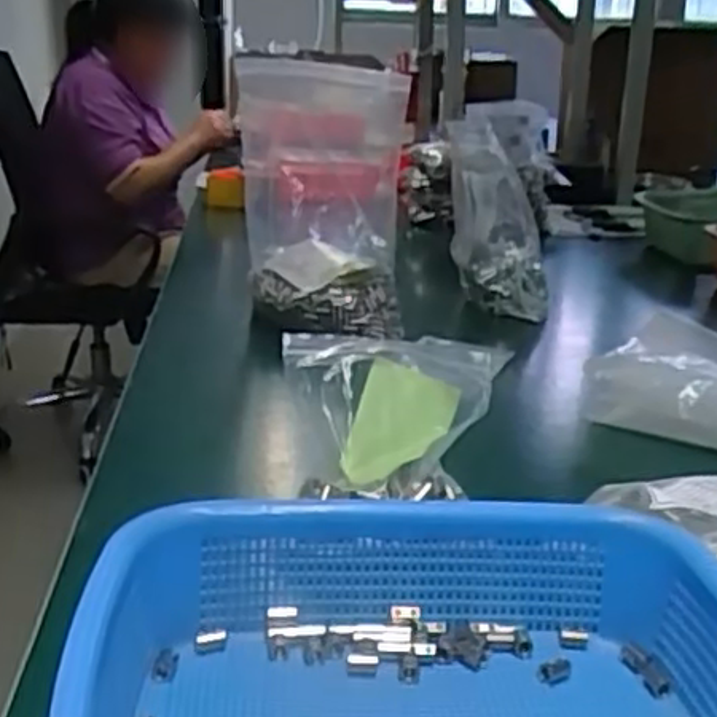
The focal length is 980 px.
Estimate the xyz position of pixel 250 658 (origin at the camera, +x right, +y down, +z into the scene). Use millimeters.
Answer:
(-52, 148, 475)

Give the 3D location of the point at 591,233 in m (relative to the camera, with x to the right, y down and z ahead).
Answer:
(0.396, -0.209, 1.650)

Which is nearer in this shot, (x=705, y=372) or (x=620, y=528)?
(x=620, y=528)

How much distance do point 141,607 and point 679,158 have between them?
214.7cm

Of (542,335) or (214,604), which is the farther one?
(542,335)

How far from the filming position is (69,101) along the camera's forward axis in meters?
2.28

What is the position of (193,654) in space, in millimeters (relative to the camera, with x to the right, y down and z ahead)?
(-80, 145, 475)

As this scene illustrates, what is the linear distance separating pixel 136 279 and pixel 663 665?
2.05 meters

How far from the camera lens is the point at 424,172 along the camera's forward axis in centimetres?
163.1

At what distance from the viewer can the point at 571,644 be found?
50.0 cm

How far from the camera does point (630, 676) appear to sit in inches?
18.90

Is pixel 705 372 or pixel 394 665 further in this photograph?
pixel 705 372

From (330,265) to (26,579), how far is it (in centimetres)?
173.5

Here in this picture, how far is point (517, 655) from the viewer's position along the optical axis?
0.48m

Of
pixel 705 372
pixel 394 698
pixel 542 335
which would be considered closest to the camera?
pixel 394 698

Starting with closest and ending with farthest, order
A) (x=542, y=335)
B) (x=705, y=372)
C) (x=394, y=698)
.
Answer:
(x=394, y=698), (x=705, y=372), (x=542, y=335)

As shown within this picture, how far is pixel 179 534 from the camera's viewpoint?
0.47 metres

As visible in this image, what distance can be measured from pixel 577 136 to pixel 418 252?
766 mm

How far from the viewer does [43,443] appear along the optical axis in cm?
262.9

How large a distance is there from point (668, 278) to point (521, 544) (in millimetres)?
1003

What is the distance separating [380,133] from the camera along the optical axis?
2.68 m

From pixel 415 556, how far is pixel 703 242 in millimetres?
1025

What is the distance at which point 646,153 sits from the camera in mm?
2238
